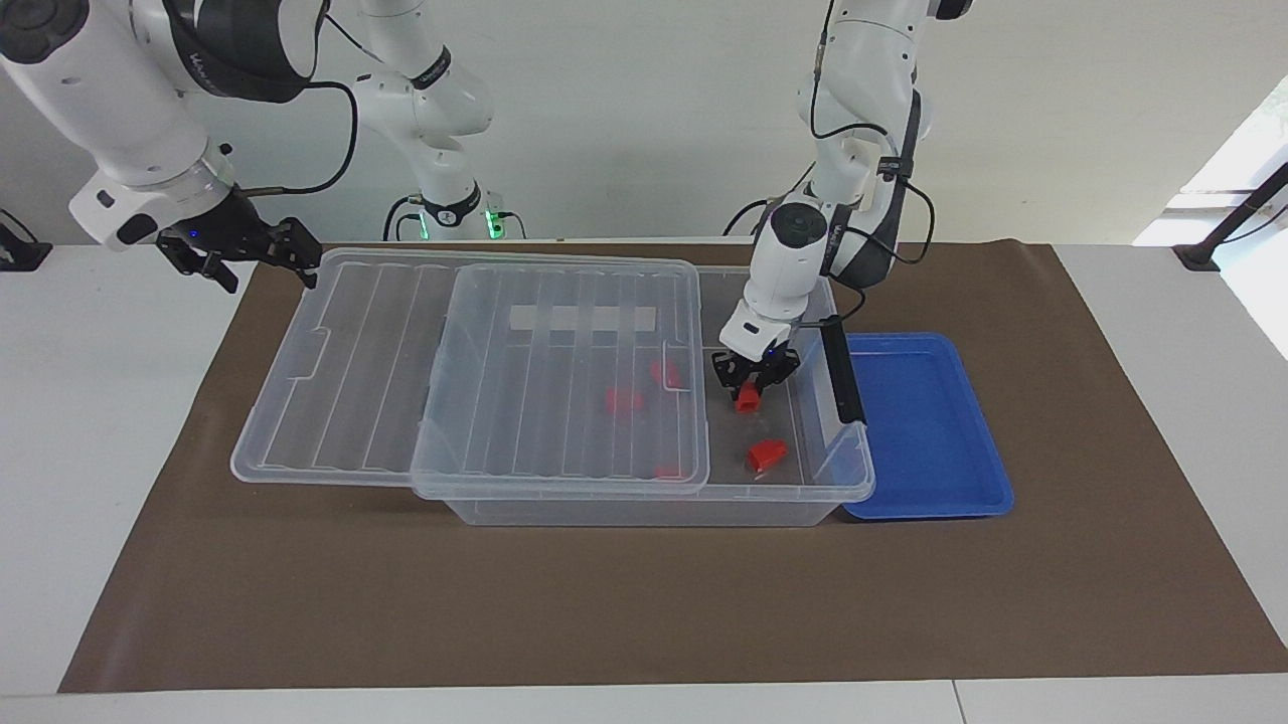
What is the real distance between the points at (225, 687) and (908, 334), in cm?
113.3
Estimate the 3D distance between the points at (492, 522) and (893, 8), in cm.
85.6
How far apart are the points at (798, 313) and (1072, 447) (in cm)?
55.8
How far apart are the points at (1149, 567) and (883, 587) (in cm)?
39.3
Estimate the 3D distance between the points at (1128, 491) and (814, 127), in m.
0.74
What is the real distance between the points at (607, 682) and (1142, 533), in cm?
81.4
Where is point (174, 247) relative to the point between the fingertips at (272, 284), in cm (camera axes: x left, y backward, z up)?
5.0, 8.8, 2.7
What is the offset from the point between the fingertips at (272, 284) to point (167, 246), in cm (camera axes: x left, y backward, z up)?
5.3, 9.4, 2.7
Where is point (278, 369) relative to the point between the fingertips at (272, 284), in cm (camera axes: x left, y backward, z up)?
4.2, -8.3, -10.3
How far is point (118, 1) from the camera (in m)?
0.49
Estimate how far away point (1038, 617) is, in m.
0.84
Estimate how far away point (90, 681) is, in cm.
77.4
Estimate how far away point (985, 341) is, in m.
1.12
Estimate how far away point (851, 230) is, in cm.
79.9
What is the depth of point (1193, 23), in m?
1.55
